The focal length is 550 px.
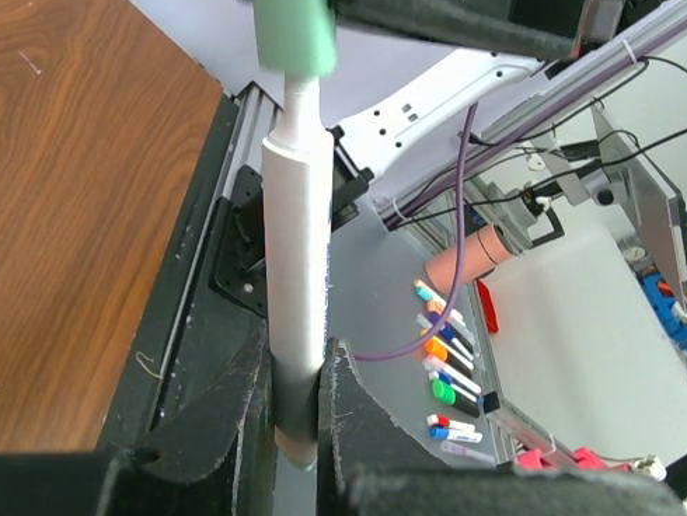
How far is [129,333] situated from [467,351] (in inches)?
23.35

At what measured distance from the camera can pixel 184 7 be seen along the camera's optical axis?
70.4 centimetres

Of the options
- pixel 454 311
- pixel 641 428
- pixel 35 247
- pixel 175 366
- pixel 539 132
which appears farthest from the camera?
pixel 641 428

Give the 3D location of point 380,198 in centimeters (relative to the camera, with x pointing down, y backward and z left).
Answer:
(-9.8, -90.2, -6.0)

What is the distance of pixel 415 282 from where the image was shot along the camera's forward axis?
0.861 metres

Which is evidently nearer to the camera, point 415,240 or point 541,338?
point 415,240

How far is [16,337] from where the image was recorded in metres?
0.338

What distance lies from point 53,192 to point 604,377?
2.555 m

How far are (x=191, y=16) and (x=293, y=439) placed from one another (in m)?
0.712

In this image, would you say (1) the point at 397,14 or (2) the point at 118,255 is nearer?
(1) the point at 397,14

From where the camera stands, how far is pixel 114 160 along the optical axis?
0.487 metres

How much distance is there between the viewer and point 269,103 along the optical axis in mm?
802

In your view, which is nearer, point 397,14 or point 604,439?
point 397,14

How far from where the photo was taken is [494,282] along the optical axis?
10.608 feet

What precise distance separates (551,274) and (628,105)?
99.6cm

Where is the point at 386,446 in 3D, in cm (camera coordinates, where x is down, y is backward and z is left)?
(2.8, -8.1, -0.6)

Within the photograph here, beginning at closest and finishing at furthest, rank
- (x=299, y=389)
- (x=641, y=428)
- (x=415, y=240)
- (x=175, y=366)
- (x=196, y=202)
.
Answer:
(x=299, y=389), (x=175, y=366), (x=196, y=202), (x=415, y=240), (x=641, y=428)

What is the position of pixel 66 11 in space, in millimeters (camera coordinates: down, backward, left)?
(-249, -539, 281)

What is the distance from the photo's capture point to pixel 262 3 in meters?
0.077

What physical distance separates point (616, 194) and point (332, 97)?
47.2cm

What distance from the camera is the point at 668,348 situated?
2.365 meters

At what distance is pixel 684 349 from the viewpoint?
245.1 centimetres

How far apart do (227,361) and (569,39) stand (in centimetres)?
40.3
